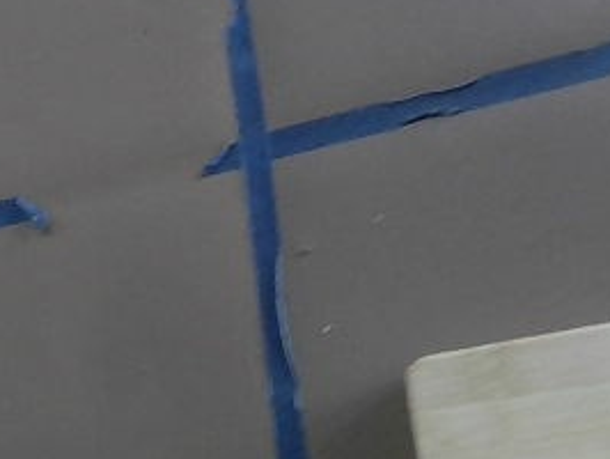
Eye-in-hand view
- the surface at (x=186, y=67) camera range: 36.8 cm
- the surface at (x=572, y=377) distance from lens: 30.0 cm
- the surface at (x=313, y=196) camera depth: 34.6 cm
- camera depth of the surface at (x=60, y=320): 36.2 cm
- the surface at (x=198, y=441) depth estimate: 33.9 cm
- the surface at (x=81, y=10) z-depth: 38.6 cm
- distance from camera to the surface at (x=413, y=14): 34.9 cm
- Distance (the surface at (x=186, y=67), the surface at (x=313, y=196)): 6.7 cm
